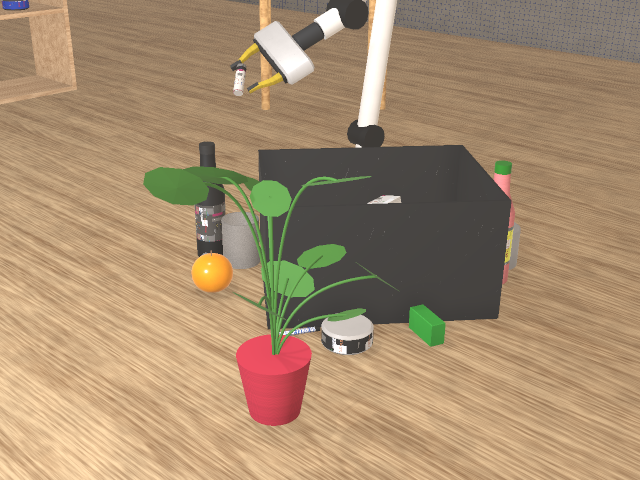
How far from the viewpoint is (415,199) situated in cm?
161.4

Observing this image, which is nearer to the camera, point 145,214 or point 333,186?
point 333,186

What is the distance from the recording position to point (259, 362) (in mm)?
1096

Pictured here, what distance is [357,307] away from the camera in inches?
53.62

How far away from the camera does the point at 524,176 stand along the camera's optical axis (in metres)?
2.071

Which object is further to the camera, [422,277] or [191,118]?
[191,118]

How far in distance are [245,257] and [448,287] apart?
41.4cm

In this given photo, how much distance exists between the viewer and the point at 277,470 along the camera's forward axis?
103.8cm

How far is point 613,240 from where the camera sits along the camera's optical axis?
1708 mm

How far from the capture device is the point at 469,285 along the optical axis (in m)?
1.367

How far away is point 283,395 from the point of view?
3.587ft

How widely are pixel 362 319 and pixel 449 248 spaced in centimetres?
18.6

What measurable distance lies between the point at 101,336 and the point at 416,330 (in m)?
0.523

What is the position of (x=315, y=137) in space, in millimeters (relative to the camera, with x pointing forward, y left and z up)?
(2366, 13, 300)

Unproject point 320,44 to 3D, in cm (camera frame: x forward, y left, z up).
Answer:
(368.1, -0.2, 89.2)

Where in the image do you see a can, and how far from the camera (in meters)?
(347, 335), 1.277 meters

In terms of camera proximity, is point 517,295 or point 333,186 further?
point 333,186

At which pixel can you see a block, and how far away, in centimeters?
[427, 325], 130.9 centimeters

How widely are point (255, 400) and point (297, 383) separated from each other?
0.064 meters
